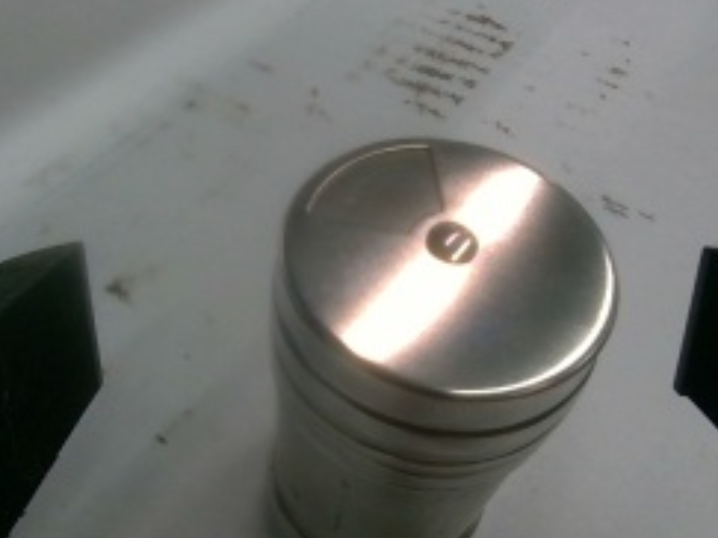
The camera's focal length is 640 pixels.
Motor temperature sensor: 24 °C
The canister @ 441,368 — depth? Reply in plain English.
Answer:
The depth is 6.4 cm.
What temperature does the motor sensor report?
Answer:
The motor sensor reports 24 °C.
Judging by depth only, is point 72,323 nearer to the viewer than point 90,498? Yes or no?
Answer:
yes
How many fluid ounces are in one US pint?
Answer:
16 fluid ounces
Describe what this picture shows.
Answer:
A shiny metal container with a round lid stands on a scuffed white surface, with a dark gripper finger at each side of the view.
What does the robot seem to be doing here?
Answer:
It seems to be lining up its open gripper around the metal container, perhaps to grasp it.
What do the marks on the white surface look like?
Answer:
They are dark brownish smudges and scuffs, including a patch of roughly parallel streaks.
